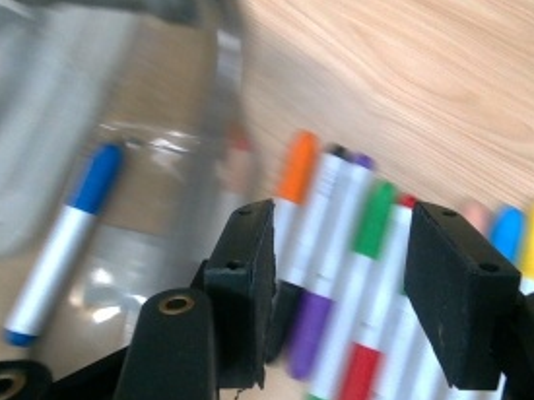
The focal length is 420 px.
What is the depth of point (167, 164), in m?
0.284
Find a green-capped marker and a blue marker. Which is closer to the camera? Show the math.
Green-capped marker: pixel (367, 266), depth ≈ 24.0 cm
Blue marker: pixel (61, 241), depth ≈ 26.5 cm
Compare the depths: 24.0 < 26.5
Closer to the camera: green-capped marker
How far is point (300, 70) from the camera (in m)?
0.291
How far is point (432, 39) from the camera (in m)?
0.285
